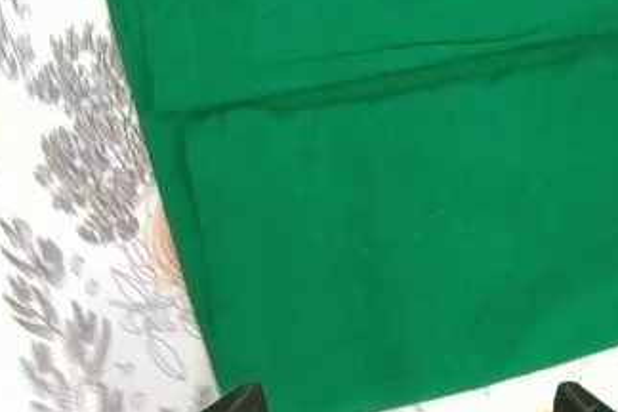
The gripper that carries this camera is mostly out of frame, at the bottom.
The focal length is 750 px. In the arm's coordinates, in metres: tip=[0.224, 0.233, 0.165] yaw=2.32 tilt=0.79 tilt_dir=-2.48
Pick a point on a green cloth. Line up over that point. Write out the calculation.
Green cloth: pixel (517, 103)
Where the gripper would land: (379, 320)
Error right in the image ≈ 0.054 m
Error up in the image ≈ 0.084 m
Image right, in the arm's axes = (cos(yaw), sin(yaw)) = (cos(2.32), sin(2.32)) = (-0.681, 0.732)
Image up, in the arm's axes = (-sin(yaw), cos(yaw)) = (-0.732, -0.681)
Move = error right × image right + error up × image up = 0.054 × (-0.681, 0.732) + 0.084 × (-0.732, -0.681) = (-0.098, -0.018) m
Target = tip + move = (0.224, 0.233) + (-0.098, -0.018) = (0.126, 0.215) m
Distance to move = √((-0.098)² + (-0.018)²) = 0.100 m
Already lined up (within 0.02 m)? 0.100 ≥ 0.02, so no
